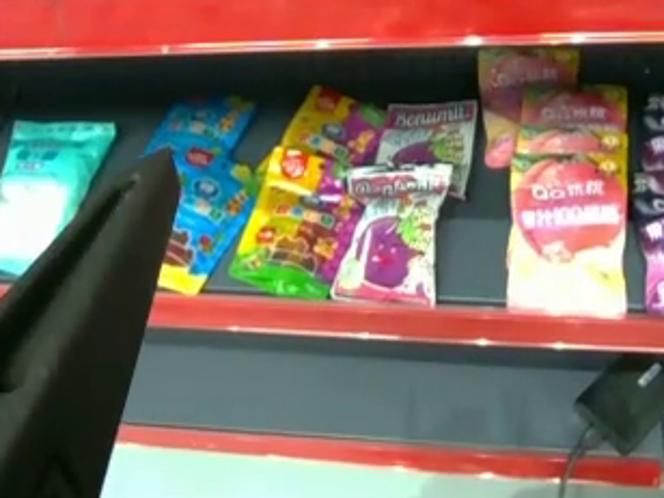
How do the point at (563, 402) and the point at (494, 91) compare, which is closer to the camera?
The point at (494, 91).
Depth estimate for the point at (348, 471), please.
1.089 meters.
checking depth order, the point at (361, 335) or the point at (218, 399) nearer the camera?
The point at (361, 335).
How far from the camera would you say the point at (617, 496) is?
0.985 meters.
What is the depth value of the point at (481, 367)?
1.038 meters.
